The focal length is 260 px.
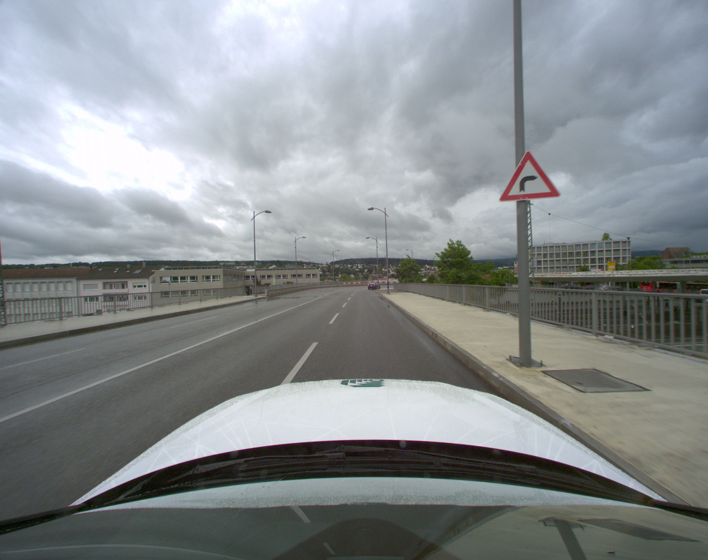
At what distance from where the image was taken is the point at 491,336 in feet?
19.6

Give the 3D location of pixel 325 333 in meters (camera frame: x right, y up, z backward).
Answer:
(-0.95, -1.55, -7.53)

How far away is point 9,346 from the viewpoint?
24.5 feet

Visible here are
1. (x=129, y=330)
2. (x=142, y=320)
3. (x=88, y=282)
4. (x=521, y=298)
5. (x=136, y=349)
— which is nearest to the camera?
(x=136, y=349)

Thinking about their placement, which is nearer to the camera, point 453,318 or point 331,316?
point 453,318

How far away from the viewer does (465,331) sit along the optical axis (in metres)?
6.65

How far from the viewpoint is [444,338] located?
6.13 meters

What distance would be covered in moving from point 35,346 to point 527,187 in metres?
12.2

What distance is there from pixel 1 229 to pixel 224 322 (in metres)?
26.5

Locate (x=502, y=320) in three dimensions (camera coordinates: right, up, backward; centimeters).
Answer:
(434, -124, -800)

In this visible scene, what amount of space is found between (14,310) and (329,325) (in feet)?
39.7

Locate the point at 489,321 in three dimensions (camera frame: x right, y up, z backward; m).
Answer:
(3.89, -1.27, -7.87)

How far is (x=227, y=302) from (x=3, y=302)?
1167cm

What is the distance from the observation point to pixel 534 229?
68.3ft

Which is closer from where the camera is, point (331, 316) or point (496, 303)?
point (496, 303)

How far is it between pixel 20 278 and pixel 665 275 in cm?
10902

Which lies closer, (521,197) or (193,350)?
(521,197)

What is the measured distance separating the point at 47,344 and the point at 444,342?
10.6 m

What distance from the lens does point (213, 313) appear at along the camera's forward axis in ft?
45.7

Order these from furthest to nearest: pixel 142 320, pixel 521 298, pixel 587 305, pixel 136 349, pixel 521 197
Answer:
pixel 142 320
pixel 521 298
pixel 136 349
pixel 587 305
pixel 521 197

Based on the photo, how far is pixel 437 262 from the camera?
1169 inches

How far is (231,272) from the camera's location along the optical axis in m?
71.0

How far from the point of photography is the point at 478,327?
7011mm
